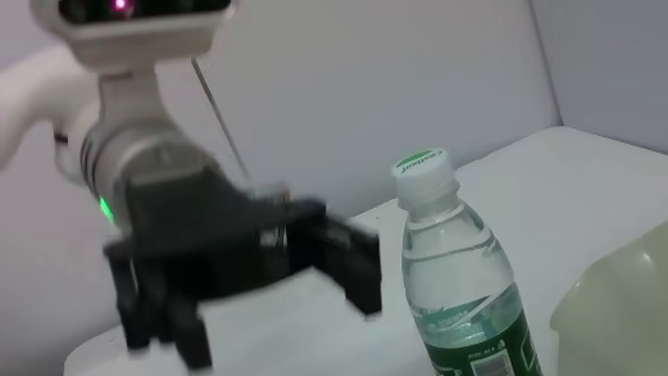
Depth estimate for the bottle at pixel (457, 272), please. I'd estimate 39.9 centimetres.
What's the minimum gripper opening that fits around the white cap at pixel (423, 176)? My estimate is 2.9 centimetres.
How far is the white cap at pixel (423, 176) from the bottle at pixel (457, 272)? Approximately 5.4 centimetres.
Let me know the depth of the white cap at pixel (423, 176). Roughly 37.9 centimetres.
